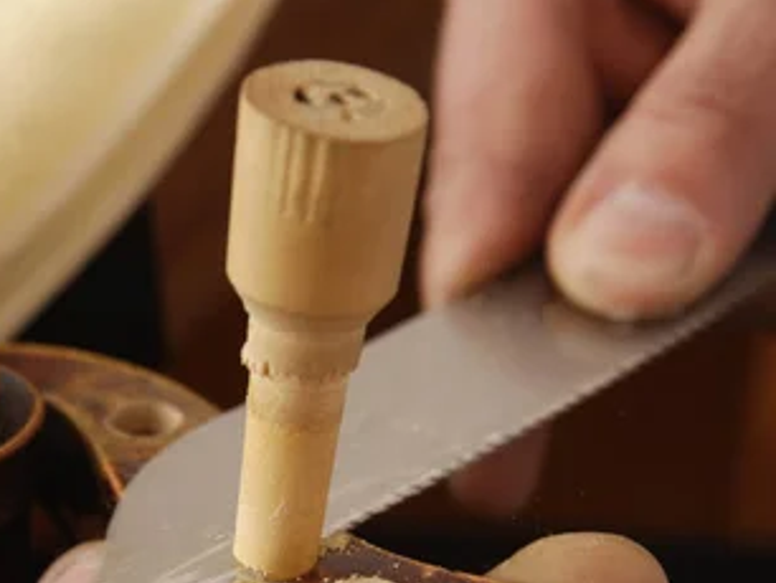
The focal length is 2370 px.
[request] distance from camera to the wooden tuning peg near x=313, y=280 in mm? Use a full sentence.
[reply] The distance from the camera to the wooden tuning peg near x=313, y=280 is 276 mm.
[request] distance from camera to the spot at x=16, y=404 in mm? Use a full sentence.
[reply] The distance from the camera to the spot at x=16, y=404 is 350 mm.
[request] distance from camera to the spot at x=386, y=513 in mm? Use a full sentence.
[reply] The distance from the camera to the spot at x=386, y=513 is 341 mm.
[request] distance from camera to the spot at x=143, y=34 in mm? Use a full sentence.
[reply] The distance from the camera to the spot at x=143, y=34 is 414 mm.
